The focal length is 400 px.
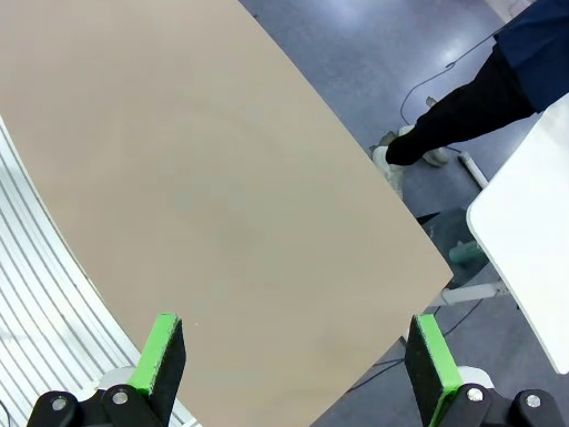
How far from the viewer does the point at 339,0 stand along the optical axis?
222.7cm

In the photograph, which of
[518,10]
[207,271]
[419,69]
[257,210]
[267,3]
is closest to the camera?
[207,271]

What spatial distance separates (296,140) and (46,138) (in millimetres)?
500

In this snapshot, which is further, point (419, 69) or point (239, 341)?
point (419, 69)

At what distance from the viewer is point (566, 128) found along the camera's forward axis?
3.861ft

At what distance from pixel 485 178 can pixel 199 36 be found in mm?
1935

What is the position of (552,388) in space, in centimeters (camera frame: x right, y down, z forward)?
(168.1, 108.9, 194.0)

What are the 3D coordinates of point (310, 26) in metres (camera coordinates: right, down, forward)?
(0.143, -1.051, 2.085)

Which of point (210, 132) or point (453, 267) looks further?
point (453, 267)

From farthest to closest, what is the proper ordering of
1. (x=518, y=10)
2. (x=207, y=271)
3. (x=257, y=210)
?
(x=518, y=10) > (x=257, y=210) > (x=207, y=271)

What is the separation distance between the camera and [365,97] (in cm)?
204.6

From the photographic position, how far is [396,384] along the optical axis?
166.1cm

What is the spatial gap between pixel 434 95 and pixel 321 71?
73.7cm

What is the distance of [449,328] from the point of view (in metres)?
1.818

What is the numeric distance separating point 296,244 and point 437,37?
232.2 centimetres

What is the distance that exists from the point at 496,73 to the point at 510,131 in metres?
1.475

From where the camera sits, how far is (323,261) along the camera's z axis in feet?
2.485

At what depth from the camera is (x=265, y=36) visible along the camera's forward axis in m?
0.870

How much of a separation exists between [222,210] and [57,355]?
17.84 inches

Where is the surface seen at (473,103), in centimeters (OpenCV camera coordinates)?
(67.2, -39.3, 129.0)

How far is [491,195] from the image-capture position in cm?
95.3

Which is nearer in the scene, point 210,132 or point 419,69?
point 210,132

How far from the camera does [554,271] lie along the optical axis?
3.160ft
